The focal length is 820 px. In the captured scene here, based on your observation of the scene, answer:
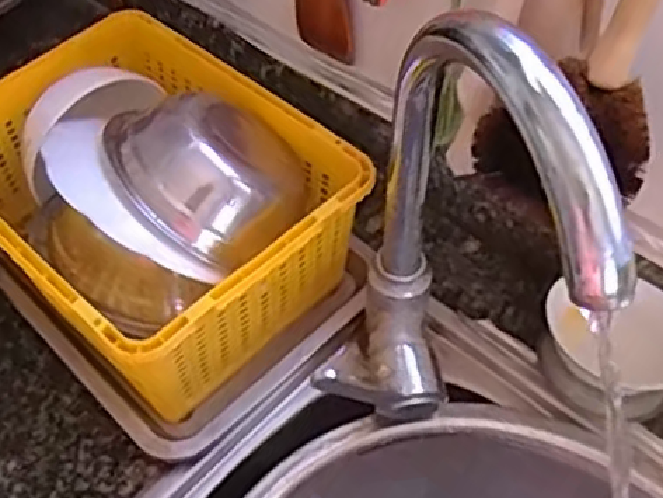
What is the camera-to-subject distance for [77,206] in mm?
498

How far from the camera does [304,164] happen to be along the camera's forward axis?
598 millimetres

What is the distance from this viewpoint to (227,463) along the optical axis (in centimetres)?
55.9

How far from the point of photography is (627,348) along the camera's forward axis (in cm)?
55.3

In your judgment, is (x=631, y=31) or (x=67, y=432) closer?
(x=631, y=31)

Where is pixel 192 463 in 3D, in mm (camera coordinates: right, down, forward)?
(-93, 141, 546)

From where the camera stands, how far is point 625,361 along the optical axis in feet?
1.809

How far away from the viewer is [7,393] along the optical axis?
58.4 cm

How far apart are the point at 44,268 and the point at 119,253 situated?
6.3cm

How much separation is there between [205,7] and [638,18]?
441 mm

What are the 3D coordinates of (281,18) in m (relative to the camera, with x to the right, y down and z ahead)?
(-0.044, -0.196, 0.686)

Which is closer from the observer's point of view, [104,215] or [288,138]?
[104,215]

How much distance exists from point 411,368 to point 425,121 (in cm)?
16.6

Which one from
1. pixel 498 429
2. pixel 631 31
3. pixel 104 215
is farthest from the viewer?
pixel 498 429

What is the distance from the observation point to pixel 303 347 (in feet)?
1.916

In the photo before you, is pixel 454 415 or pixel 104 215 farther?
pixel 454 415

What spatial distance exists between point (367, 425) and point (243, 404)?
0.085m

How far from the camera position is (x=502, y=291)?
0.645 metres

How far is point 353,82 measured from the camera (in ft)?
2.260

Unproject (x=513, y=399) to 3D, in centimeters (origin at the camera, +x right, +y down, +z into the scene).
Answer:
(12.1, 10.1, 59.0)

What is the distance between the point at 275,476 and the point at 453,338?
16.5 cm

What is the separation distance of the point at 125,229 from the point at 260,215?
9.1 cm

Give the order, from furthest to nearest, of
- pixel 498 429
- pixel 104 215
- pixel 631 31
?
1. pixel 498 429
2. pixel 104 215
3. pixel 631 31
